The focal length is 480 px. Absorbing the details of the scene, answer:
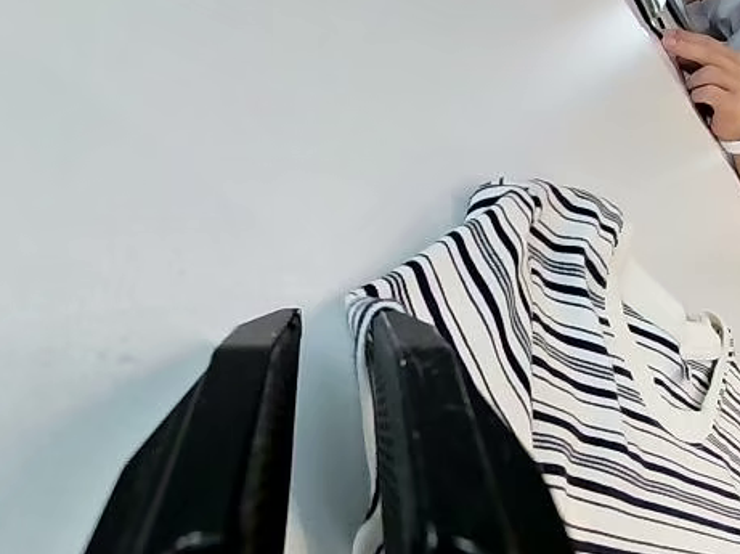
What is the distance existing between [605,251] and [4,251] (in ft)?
0.660

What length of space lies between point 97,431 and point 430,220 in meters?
0.108

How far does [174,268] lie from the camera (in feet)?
0.327

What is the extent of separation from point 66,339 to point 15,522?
2.9cm

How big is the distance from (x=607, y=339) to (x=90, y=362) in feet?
0.601

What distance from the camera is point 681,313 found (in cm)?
26.7

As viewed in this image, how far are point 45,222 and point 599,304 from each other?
0.619ft

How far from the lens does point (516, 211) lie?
166mm

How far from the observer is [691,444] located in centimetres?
23.3

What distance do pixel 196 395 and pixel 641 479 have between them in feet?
0.609

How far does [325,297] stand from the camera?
0.119 m

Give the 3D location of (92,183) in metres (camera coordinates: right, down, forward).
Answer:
(-0.055, -0.018, 0.094)

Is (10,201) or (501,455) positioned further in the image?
(10,201)

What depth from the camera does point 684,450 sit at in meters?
0.225

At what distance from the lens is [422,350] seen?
76 mm

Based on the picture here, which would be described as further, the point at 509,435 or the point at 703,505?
the point at 703,505

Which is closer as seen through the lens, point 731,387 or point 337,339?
point 337,339

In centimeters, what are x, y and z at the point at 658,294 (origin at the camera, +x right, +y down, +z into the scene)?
(14.9, 0.9, 25.7)

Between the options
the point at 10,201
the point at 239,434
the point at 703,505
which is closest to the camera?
the point at 239,434

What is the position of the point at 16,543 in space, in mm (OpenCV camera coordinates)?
(-52, 39, 68)

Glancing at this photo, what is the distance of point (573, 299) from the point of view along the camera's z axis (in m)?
0.189

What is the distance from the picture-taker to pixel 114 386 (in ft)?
0.277

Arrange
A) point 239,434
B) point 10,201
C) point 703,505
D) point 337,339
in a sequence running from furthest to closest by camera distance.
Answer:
point 703,505, point 337,339, point 10,201, point 239,434
